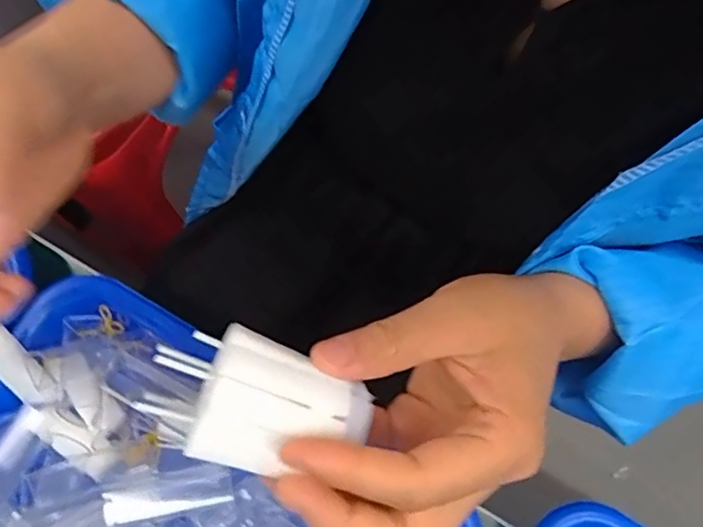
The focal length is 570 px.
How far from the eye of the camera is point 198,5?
298mm

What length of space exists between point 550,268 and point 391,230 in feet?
0.404

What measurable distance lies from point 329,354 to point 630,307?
0.450 feet

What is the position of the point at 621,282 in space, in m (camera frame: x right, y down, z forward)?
(0.118, 0.008, 0.251)

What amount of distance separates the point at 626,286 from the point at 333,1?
0.173 metres

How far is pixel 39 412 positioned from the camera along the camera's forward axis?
0.272 m

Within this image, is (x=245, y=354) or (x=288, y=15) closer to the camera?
(x=245, y=354)

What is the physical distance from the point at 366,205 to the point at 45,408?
8.60 inches

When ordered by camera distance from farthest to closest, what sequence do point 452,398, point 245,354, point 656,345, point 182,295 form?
point 182,295 → point 656,345 → point 452,398 → point 245,354

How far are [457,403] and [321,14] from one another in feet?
0.557

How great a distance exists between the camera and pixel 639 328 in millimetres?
246

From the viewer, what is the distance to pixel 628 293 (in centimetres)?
24.9

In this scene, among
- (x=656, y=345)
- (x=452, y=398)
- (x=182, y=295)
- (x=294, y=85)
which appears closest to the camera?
(x=452, y=398)

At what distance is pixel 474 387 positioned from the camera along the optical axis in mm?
203

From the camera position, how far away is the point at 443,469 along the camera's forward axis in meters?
0.179

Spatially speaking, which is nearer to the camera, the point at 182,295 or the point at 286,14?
the point at 286,14

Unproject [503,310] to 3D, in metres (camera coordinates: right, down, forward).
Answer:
(0.057, 0.018, 0.214)

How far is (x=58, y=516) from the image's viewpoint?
0.250 meters

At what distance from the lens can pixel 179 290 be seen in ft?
1.495

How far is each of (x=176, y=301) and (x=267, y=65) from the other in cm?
22.9

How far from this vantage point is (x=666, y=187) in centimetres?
22.9

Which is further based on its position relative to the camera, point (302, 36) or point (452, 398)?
point (302, 36)

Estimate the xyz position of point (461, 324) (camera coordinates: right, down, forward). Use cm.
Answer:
(4.0, 2.2, 20.6)
